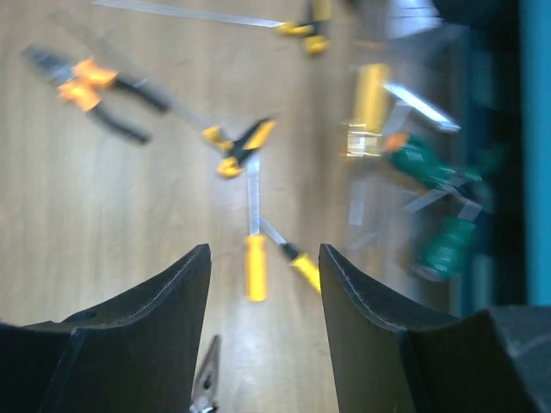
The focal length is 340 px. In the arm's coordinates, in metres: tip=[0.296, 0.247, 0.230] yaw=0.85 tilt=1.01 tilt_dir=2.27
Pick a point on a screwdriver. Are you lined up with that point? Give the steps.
Screwdriver: pixel (255, 255)
Spot straight below the gripper: (224, 252)
Gap right in the image ≈ 0.030 m
Gap up in the image ≈ -0.004 m
Image right, in the arm's axes = (cos(yaw), sin(yaw)) = (cos(0.85), sin(0.85)) = (0.660, 0.751)
Image up, in the arm's axes = (-sin(yaw), cos(yaw)) = (-0.751, 0.660)
Move = gap right * image right + gap up * image up = 0.030 * (0.660, 0.751) + (-0.004) * (-0.751, 0.660) = (0.023, 0.020) m
Goal = tip + move = (0.296, 0.247) + (0.023, 0.020) = (0.319, 0.267) m
Length of the move = sqrt(0.023^2 + 0.020^2) = 0.030 m
Lined up (within 0.02 m)? 0.030 >= 0.02, so no
